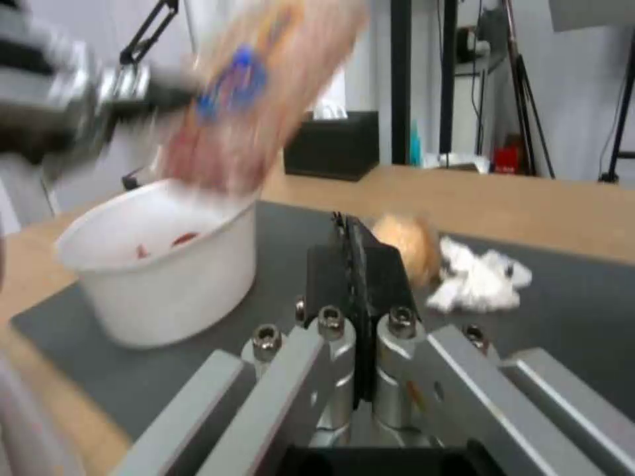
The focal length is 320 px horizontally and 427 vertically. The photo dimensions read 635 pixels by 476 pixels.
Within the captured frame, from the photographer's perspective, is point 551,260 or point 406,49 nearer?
point 551,260

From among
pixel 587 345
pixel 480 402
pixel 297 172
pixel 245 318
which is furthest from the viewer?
pixel 297 172

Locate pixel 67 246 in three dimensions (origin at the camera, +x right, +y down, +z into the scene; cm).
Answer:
(-27.4, 1.2, 35.1)

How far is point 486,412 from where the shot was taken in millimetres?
62

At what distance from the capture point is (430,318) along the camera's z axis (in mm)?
339

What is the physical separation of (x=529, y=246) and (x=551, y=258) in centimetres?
2.8

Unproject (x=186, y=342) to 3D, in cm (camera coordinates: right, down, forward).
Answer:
(-14.6, 9.3, 35.9)

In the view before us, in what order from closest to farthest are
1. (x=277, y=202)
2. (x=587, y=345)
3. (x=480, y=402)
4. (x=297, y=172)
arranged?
1. (x=480, y=402)
2. (x=587, y=345)
3. (x=277, y=202)
4. (x=297, y=172)

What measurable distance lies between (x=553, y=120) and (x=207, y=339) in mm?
2791

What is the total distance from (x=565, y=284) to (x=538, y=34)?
2.49 metres

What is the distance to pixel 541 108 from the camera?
233.5 centimetres

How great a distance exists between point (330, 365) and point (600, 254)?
1.533 ft

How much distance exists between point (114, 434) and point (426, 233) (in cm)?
35.7

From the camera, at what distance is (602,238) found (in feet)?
1.38

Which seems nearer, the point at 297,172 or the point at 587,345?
the point at 587,345

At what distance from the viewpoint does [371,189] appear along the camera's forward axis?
66.3 cm

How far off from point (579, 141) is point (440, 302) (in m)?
2.66

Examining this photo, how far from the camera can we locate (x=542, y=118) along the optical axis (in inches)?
92.41

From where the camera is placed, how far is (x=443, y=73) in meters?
1.32

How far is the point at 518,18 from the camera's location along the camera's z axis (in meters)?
2.24

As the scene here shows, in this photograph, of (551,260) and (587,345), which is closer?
(587,345)

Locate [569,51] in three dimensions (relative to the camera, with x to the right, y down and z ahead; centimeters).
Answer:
(171.5, -91.4, 214.7)

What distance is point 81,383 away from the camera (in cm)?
33.5
